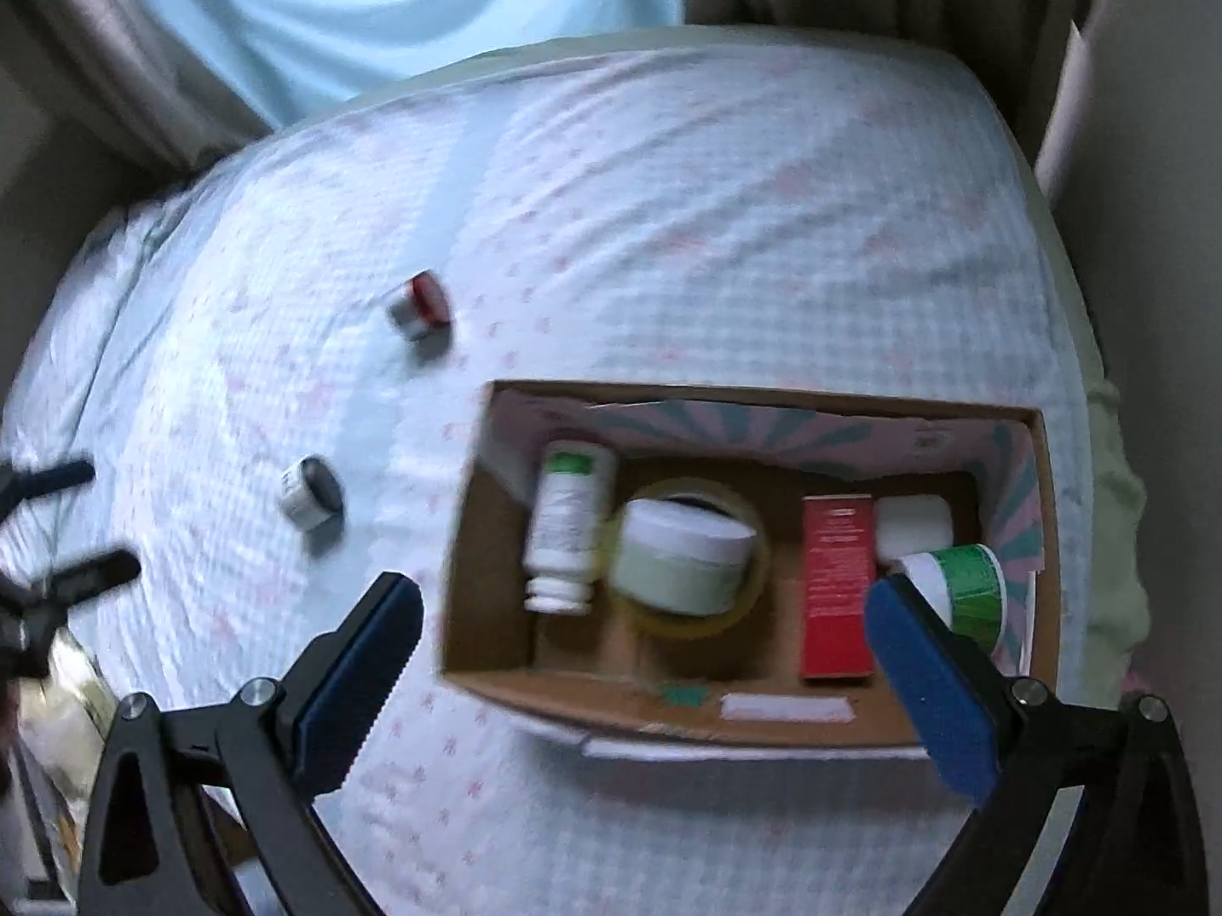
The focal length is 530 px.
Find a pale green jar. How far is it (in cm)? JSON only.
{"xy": [683, 555], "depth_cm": 25.3}
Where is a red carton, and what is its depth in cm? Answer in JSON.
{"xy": [835, 584], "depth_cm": 26.2}
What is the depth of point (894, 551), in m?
0.272
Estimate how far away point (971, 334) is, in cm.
31.7
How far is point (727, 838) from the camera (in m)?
0.240
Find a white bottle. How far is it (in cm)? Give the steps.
Location: (567, 524)
Edge pixels: (553, 614), (581, 441)
Apparent size = sqrt((581 - 553)^2 + (614 - 441)^2) = 175 px
Physical size: about 10.2 cm
Depth = focal length * physical size / apparent size = 530 * 10.2 / 175 = 30.9 cm
